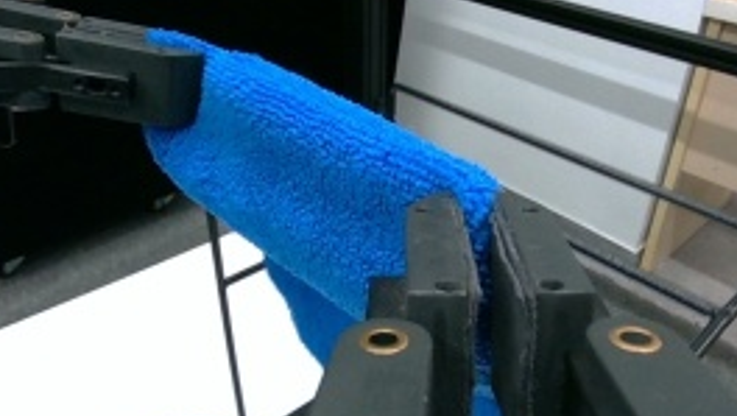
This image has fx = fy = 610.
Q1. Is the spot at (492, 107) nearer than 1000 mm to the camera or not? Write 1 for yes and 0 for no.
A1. 0

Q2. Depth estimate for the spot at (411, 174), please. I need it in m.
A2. Roughly 0.117 m from the viewpoint.

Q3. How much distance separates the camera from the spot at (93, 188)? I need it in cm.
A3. That's 156.9 cm.

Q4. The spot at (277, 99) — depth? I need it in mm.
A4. It's roughly 174 mm from the lens.

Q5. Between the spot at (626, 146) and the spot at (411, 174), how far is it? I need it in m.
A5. My estimate is 1.420 m.

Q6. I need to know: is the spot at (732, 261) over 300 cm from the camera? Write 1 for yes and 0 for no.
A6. 0

